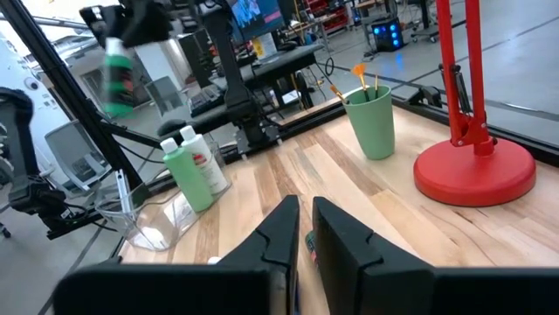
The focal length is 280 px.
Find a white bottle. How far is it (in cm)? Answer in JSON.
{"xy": [195, 144], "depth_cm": 59.9}
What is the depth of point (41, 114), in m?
3.248
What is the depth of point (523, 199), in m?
0.351
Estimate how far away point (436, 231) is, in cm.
35.8
